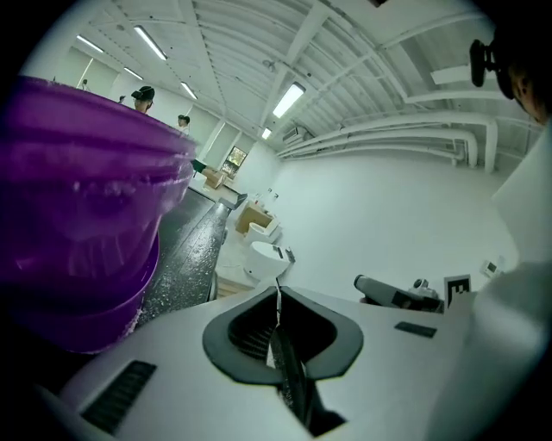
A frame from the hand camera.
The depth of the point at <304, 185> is 288.6 cm.
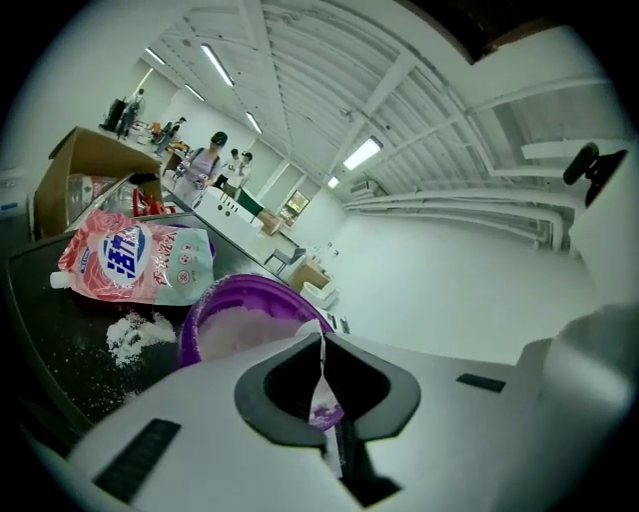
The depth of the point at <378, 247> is 272.6 cm.
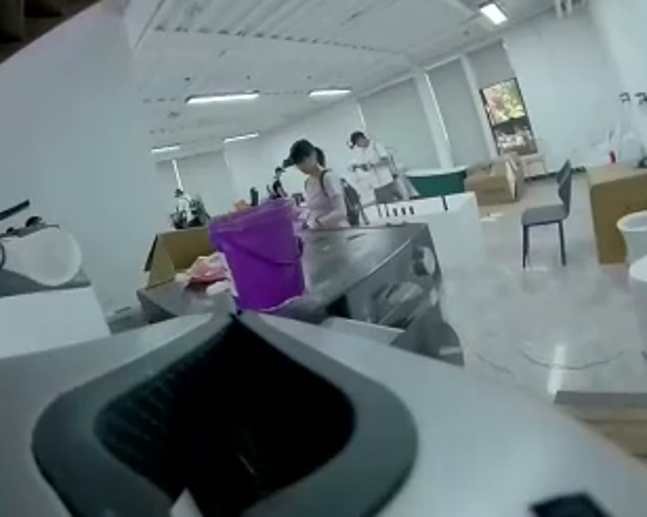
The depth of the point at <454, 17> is 367.6 cm.
